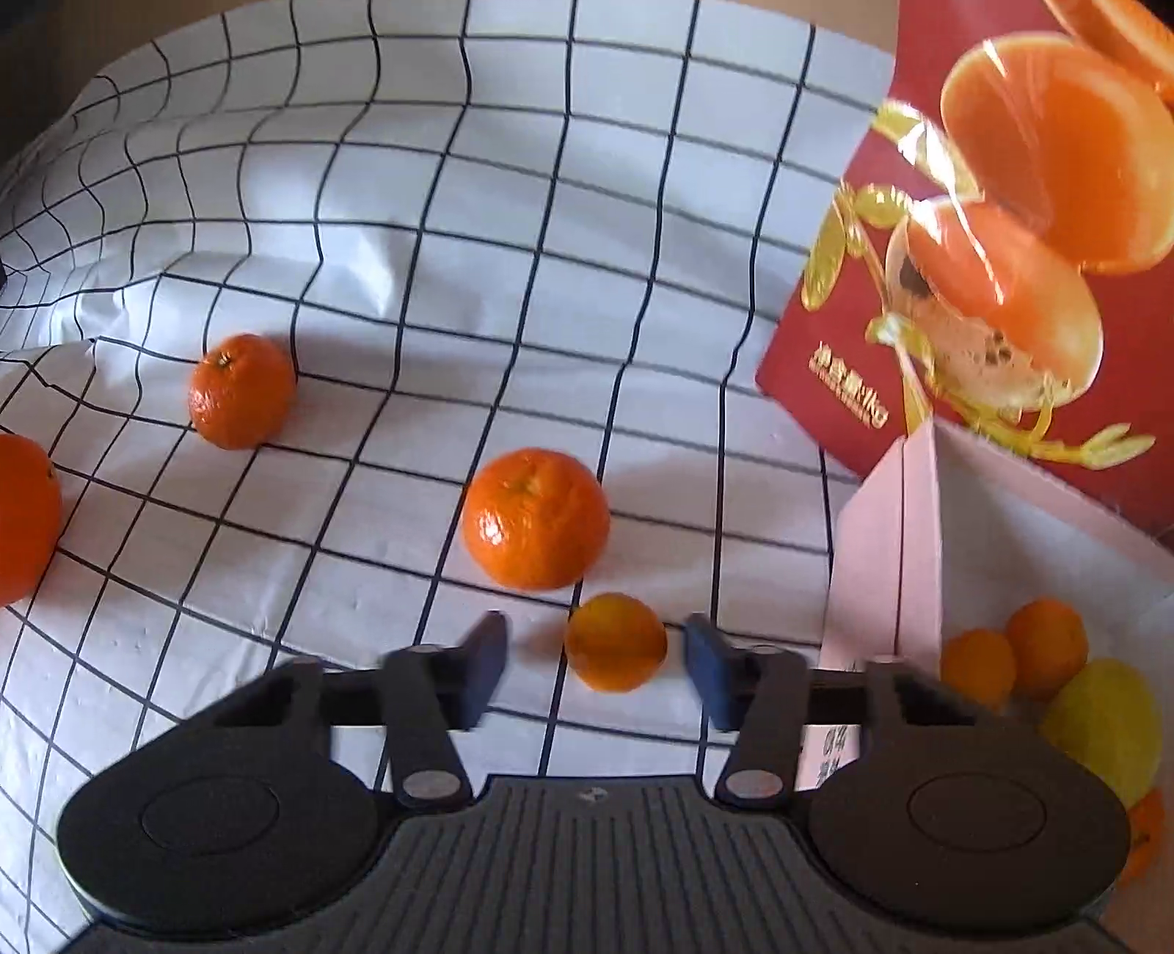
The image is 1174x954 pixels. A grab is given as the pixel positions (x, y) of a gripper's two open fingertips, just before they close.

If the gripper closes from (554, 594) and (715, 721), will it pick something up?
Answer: No

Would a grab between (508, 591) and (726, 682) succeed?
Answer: No

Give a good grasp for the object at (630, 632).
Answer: [[515, 630], [706, 656]]

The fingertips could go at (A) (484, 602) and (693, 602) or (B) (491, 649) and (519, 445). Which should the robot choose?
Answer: B

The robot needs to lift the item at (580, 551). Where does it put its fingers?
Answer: [[433, 536], [633, 542]]

